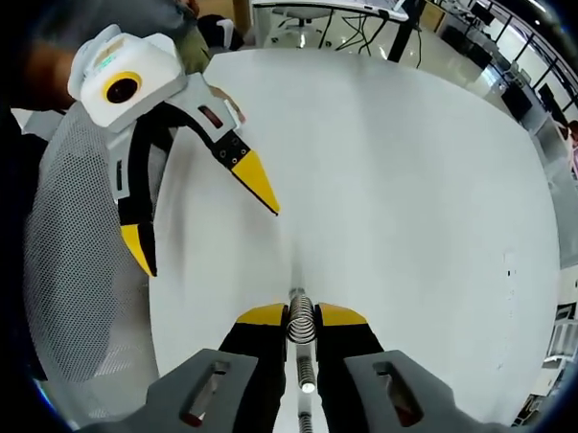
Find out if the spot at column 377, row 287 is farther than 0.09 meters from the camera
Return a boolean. true
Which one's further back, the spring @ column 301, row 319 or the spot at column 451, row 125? the spot at column 451, row 125
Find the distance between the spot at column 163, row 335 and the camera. 0.178 meters
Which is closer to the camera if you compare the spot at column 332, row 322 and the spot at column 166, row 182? the spot at column 332, row 322
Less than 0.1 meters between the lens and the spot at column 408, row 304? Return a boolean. false
